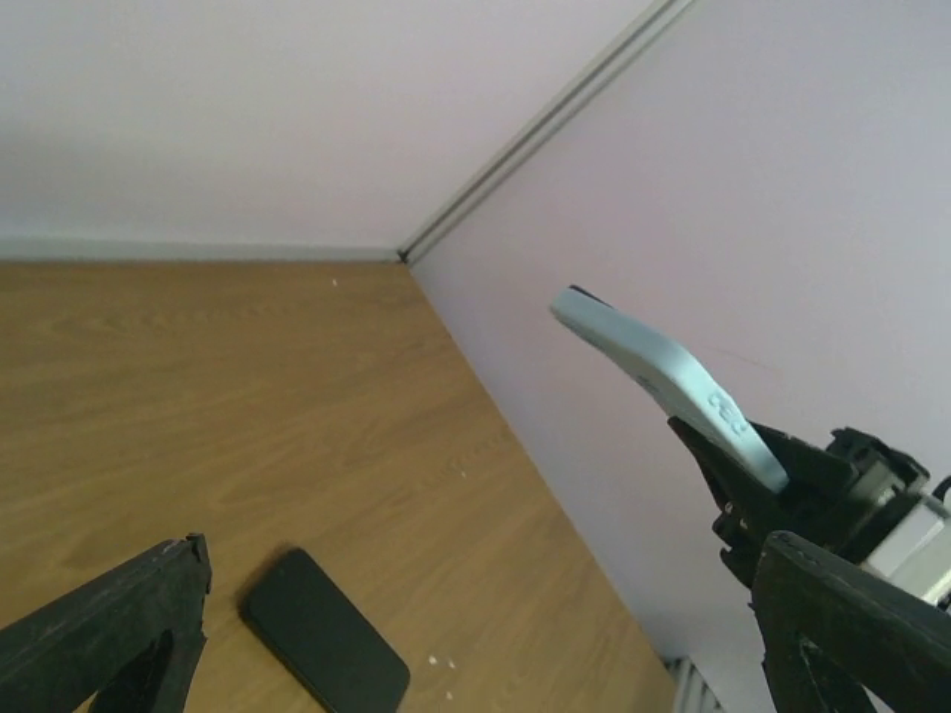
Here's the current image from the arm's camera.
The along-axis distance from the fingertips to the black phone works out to 24 cm.
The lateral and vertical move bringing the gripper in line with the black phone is 13 cm left and 28 cm down.
